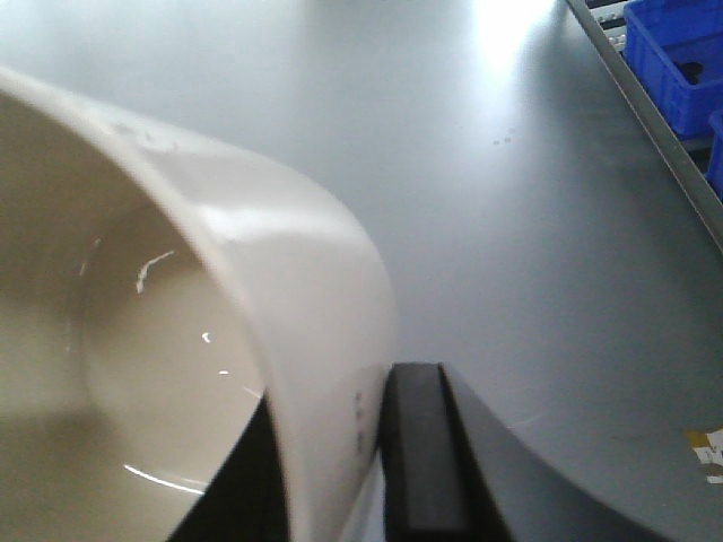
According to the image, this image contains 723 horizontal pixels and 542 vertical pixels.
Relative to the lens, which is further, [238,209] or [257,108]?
[257,108]

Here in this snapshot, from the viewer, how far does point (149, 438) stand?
159 millimetres

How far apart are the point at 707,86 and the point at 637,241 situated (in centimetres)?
39.2

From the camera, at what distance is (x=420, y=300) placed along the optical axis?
4.404 feet

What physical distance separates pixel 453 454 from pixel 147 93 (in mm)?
2277

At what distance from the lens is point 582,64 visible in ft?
6.282

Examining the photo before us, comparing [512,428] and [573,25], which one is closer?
[512,428]

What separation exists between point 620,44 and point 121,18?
2127 mm

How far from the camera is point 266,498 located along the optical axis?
76 millimetres

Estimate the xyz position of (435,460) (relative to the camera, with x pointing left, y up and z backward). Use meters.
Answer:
(-0.012, -0.033, -0.088)

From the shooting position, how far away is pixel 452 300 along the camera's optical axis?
52.44 inches

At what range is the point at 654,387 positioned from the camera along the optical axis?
1.135 m

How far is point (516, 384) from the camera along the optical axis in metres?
1.174

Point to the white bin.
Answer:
(227, 306)

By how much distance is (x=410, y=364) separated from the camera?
115 millimetres

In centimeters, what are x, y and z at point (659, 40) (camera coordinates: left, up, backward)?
(-79.4, 55.7, -147.6)

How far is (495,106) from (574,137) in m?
0.279

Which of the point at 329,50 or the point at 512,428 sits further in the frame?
the point at 329,50
